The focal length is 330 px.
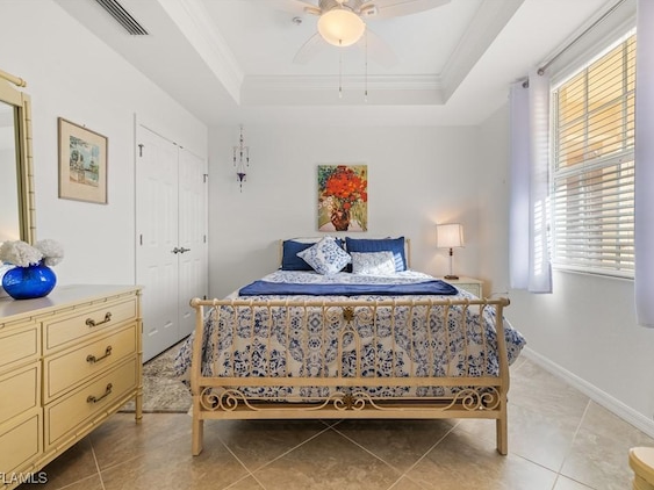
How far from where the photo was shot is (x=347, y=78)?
3311 millimetres

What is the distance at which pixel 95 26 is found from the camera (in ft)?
7.12

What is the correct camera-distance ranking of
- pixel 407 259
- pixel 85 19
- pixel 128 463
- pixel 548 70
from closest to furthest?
pixel 128 463
pixel 85 19
pixel 548 70
pixel 407 259

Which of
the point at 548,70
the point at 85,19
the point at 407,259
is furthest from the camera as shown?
the point at 407,259

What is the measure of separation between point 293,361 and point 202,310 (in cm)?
52

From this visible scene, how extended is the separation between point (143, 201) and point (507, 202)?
3431 mm

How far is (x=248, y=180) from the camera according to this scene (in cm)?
411

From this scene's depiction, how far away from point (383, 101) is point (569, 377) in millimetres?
2945

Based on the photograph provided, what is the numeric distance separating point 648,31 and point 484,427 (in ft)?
7.21

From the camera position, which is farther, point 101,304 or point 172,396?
point 172,396

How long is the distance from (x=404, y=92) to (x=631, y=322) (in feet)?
8.99

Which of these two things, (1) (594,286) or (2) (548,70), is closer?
(1) (594,286)

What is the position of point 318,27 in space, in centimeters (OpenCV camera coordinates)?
(-4, -118, 177)

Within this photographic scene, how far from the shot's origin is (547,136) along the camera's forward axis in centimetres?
257

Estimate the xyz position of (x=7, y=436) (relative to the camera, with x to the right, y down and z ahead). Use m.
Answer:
(-1.15, 0.69, 1.23)

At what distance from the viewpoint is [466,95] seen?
10.2 feet

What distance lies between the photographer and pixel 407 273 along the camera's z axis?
10.5 ft

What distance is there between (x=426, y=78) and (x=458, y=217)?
5.36ft

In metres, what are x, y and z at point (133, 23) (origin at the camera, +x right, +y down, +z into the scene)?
(-1.23, -1.41, 2.13)

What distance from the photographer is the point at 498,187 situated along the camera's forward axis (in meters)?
3.43

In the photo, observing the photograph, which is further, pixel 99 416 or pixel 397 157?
pixel 397 157

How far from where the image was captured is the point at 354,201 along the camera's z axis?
158 inches

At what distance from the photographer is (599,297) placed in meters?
2.09
